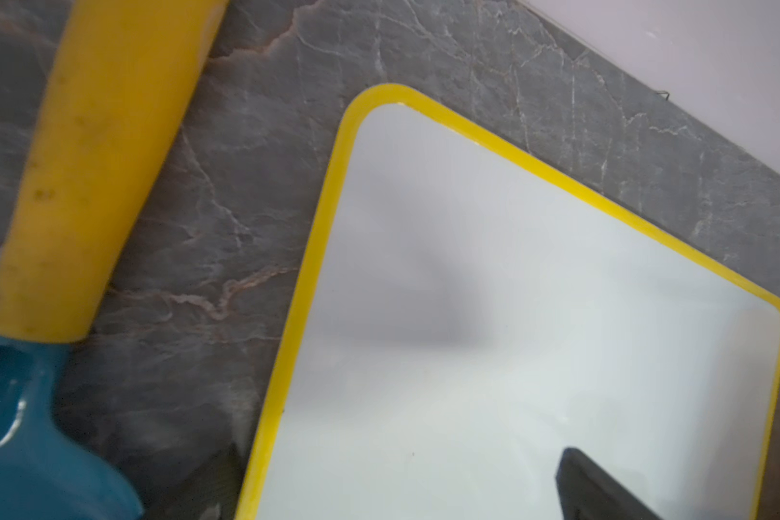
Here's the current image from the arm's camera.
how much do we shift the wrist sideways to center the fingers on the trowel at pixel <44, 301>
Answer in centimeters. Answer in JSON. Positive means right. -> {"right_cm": -7.5}
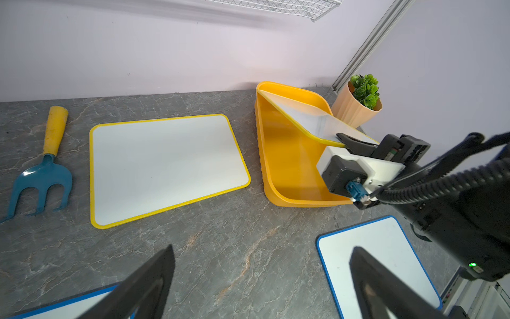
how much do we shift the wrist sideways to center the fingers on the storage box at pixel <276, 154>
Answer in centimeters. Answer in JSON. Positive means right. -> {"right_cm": 5.3}
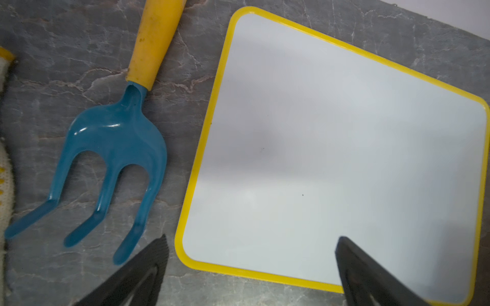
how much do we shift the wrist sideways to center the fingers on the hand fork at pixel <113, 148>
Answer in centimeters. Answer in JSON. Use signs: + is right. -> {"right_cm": -9.9}
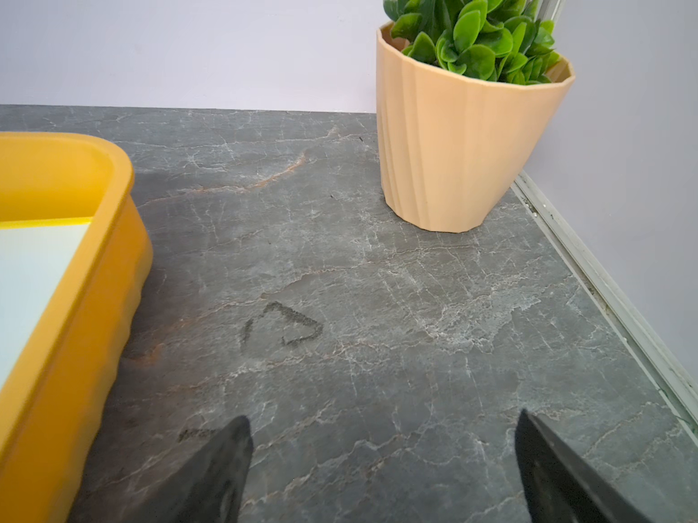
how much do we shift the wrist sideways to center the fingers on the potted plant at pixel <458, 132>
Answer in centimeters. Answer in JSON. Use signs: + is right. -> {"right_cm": 4.6}
